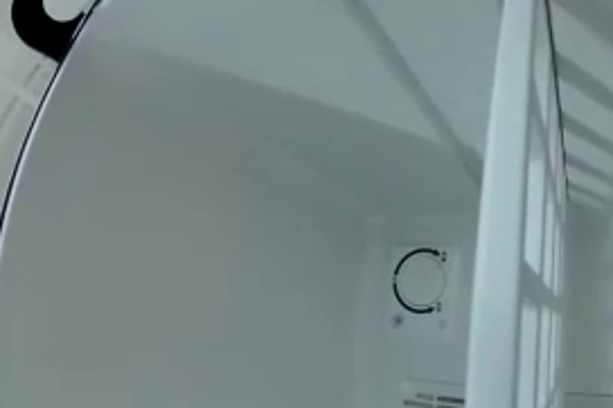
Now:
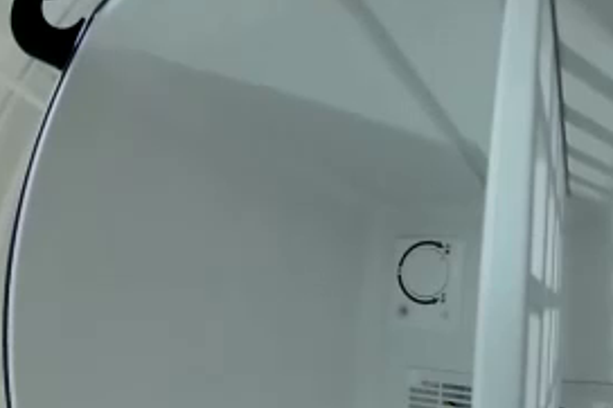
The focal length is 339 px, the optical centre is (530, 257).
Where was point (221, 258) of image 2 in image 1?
[212, 260]
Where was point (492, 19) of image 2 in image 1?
[485, 10]
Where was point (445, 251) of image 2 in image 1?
[441, 259]
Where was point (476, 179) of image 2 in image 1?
[472, 184]
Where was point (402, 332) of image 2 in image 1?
[397, 342]
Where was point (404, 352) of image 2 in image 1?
[399, 363]
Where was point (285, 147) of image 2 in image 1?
[278, 149]
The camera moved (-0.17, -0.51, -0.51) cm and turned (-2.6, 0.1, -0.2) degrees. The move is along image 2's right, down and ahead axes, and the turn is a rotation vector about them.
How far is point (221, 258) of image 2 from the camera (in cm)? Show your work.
Match in image 1: (212, 260)
Lens distortion: too large to triangulate
Estimated depth ≈ 13.8 cm
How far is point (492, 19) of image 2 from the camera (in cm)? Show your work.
Match in image 1: (485, 10)
Lens distortion: too large to triangulate
Estimated depth ≈ 9.9 cm
